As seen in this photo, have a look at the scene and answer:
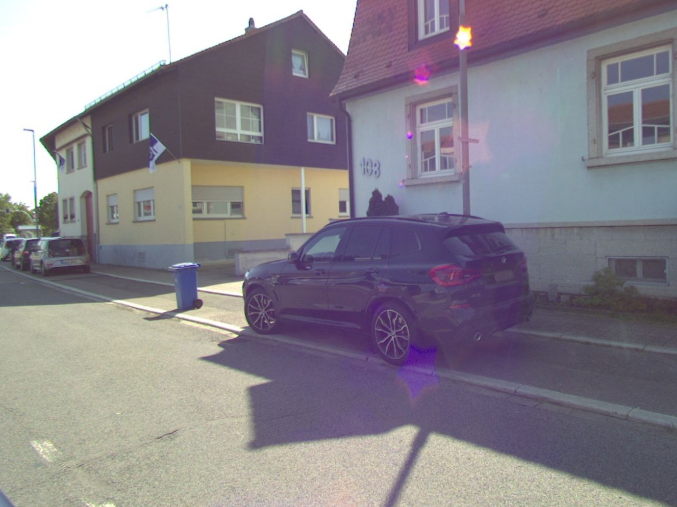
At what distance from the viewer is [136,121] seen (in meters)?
23.0

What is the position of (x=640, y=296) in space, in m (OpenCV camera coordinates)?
(4.78, 0.68, 7.70)

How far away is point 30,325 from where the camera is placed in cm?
989

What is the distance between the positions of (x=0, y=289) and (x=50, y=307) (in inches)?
266

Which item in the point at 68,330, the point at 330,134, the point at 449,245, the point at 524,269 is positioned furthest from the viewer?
the point at 330,134

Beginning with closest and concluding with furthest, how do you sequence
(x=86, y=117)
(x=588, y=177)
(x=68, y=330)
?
(x=588, y=177) < (x=68, y=330) < (x=86, y=117)

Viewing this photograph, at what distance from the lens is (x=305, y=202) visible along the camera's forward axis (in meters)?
23.0

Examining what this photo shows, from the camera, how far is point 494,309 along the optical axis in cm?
530

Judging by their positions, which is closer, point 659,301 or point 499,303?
point 499,303

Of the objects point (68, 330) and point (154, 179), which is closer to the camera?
point (68, 330)

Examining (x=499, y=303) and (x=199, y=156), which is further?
(x=199, y=156)

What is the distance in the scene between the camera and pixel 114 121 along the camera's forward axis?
956 inches

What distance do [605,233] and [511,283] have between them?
3567 mm

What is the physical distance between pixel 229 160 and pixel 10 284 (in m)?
8.97

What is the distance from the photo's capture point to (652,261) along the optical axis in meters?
7.64

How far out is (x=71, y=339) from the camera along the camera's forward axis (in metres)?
8.52

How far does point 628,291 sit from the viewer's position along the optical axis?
7.83 m

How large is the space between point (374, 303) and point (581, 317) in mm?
3395

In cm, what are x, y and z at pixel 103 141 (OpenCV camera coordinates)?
(-1124, -528, 2550)

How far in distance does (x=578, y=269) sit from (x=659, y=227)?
1.46m

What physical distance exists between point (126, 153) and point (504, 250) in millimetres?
21479

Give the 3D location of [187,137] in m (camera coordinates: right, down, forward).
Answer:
(-5.57, -4.23, 19.45)

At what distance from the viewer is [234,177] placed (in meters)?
22.2
